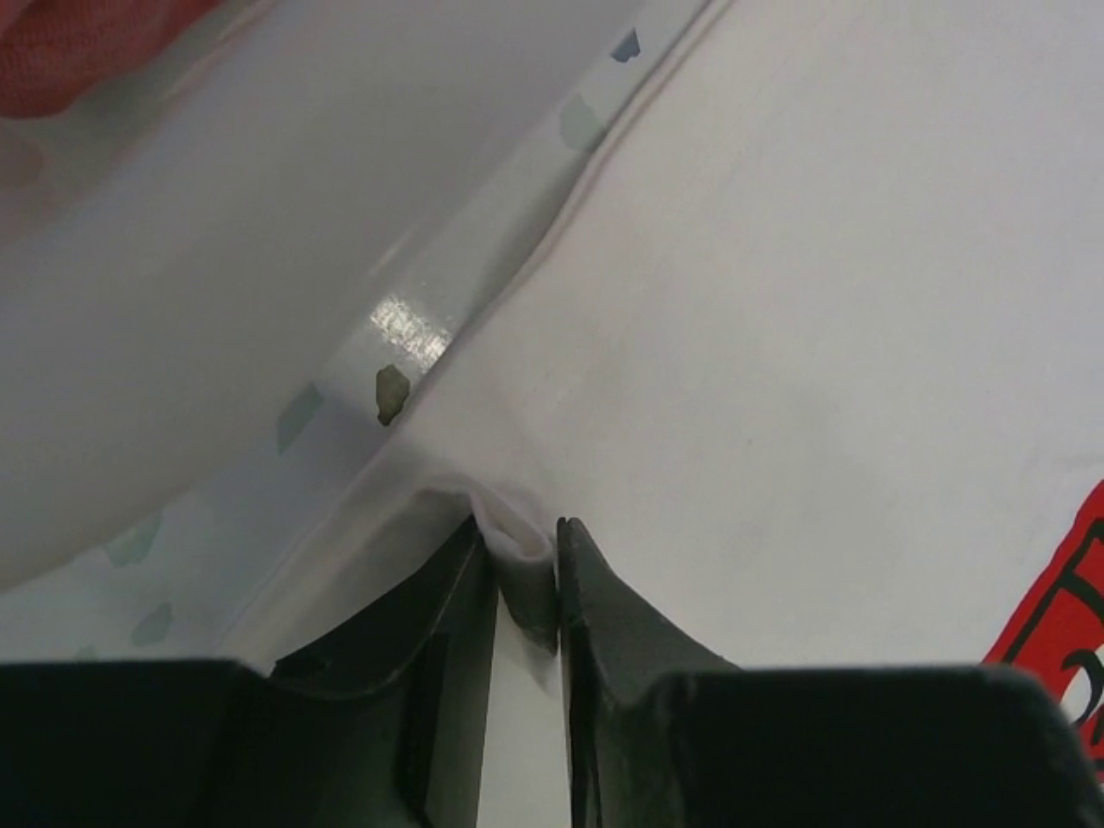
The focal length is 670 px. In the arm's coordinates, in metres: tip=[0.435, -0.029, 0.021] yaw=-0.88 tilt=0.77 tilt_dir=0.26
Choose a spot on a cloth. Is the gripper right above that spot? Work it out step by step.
Cloth: pixel (62, 47)
Where the gripper would land: (526, 530)
Error right in the picture: about -0.078 m
Error up in the picture: about 0.089 m
Picture right, in the arm's axes = (cos(yaw), sin(yaw)) = (cos(-0.88), sin(-0.88)) = (0.637, -0.771)
Picture up, in the arm's axes = (-sin(yaw), cos(yaw)) = (0.771, 0.637)
Move = error right * picture right + error up * picture up = -0.078 * (0.637, -0.771) + 0.089 * (0.771, 0.637) = (0.019, 0.117) m
Target = tip + move = (0.435, -0.029) + (0.019, 0.117) = (0.454, 0.088) m
Distance to move = sqrt(0.019^2 + 0.117^2) = 0.119 m
Lined up (within 0.02 m)? 0.119 >= 0.02, so no
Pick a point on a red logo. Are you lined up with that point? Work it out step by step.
Red logo: pixel (1053, 637)
Where the gripper would land: (526, 530)
Error right in the picture: about 0.215 m
Error up in the picture: about -0.073 m
Picture right, in the arm's axes = (cos(yaw), sin(yaw)) = (cos(-0.88), sin(-0.88)) = (0.637, -0.771)
Picture up, in the arm's axes = (-sin(yaw), cos(yaw)) = (0.771, 0.637)
Move = error right * picture right + error up * picture up = 0.215 * (0.637, -0.771) + (-0.073) * (0.771, 0.637) = (0.081, -0.212) m
Target = tip + move = (0.435, -0.029) + (0.081, -0.212) = (0.516, -0.241) m
Distance to move = sqrt(0.081^2 + (-0.212)^2) = 0.227 m
Lined up (within 0.02 m)? 0.227 >= 0.02, so no
